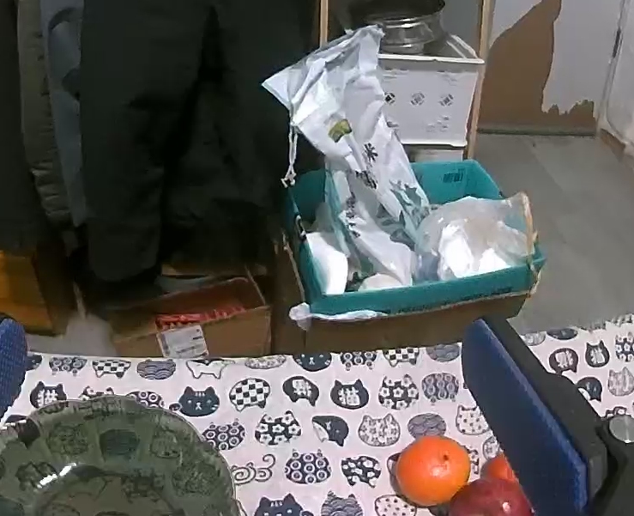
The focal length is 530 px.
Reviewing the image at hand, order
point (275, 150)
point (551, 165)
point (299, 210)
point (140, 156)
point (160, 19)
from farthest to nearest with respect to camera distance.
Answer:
point (551, 165) > point (299, 210) > point (275, 150) > point (140, 156) > point (160, 19)

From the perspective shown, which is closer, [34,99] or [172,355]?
[34,99]

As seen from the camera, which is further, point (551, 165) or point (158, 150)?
point (551, 165)

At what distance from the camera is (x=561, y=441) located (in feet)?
0.255

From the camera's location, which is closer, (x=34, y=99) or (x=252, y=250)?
(x=34, y=99)

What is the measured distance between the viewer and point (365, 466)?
0.465 meters

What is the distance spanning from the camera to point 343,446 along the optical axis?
47.8 cm

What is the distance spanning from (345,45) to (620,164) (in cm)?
155.8

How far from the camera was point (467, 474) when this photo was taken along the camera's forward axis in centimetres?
42.7

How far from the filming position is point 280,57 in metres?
0.667

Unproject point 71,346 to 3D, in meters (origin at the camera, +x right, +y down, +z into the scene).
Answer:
(-0.478, 0.191, 0.962)

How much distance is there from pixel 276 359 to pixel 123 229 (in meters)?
0.285

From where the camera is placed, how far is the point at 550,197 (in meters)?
1.537

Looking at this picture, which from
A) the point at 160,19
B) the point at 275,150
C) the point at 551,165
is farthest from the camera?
the point at 551,165

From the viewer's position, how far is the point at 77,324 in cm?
100.0

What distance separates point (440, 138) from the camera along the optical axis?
914 mm

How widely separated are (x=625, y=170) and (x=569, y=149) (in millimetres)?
242

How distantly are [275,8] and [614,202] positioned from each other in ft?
4.523

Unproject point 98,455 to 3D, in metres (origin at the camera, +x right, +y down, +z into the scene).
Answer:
(-0.198, 0.196, 0.447)

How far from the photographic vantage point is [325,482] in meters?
0.433

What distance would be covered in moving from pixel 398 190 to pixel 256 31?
12.07 inches

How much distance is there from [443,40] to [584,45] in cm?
113.2

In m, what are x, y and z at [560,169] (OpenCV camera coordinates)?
(0.852, -0.269, 1.674)
